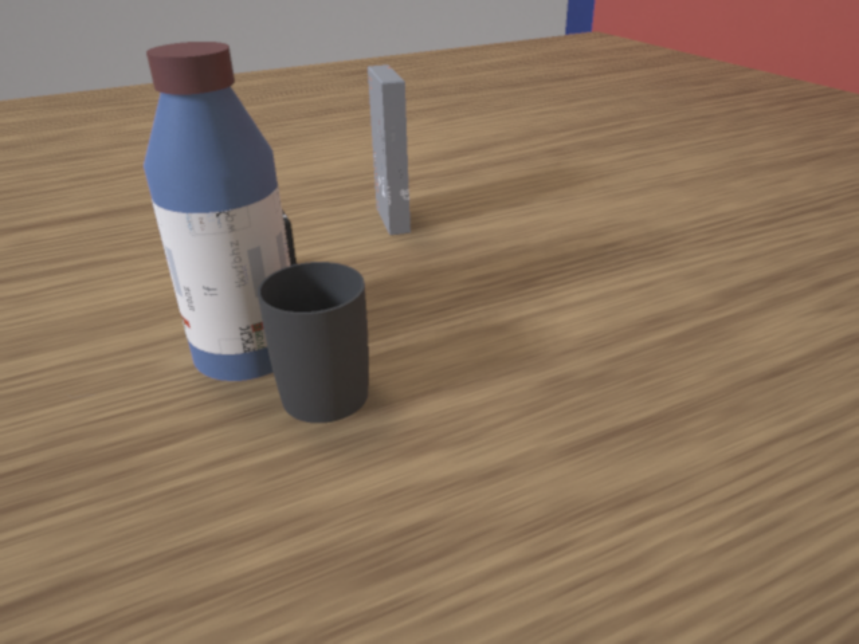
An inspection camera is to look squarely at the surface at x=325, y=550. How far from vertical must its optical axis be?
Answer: approximately 0°
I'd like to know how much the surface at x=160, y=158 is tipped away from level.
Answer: approximately 65°
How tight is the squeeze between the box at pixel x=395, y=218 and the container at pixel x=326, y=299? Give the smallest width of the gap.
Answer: approximately 14.1 cm
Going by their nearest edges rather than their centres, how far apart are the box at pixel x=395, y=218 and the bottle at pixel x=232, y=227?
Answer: approximately 11.3 cm
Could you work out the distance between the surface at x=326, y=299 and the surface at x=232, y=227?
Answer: approximately 5.0 cm
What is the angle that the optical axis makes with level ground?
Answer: approximately 33°
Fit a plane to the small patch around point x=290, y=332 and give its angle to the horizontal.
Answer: approximately 90°
